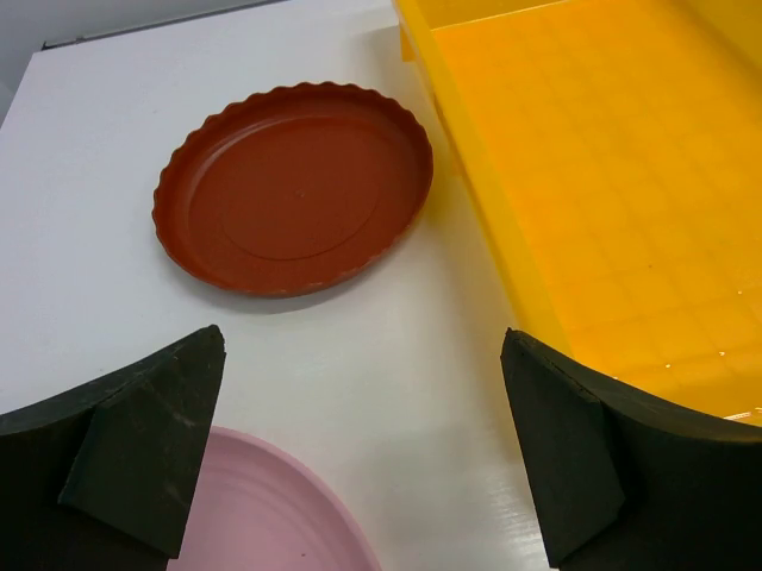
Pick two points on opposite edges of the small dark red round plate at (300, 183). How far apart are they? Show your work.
Real size ≈ 17.4 cm
Edges: (157, 228), (431, 152)
Apparent size = sqrt((431 - 157)^2 + (228 - 152)^2) = 284 px
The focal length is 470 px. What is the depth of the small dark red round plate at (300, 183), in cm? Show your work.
Distance from the camera = focal length * real size / apparent size = 470 * 17.4 / 284 = 28.8 cm
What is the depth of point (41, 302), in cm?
28.2
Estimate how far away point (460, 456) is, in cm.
20.3
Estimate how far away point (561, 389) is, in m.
0.103
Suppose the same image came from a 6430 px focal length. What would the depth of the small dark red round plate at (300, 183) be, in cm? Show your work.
Distance from the camera = focal length * real size / apparent size = 6430 * 17.4 / 284 = 394.0 cm
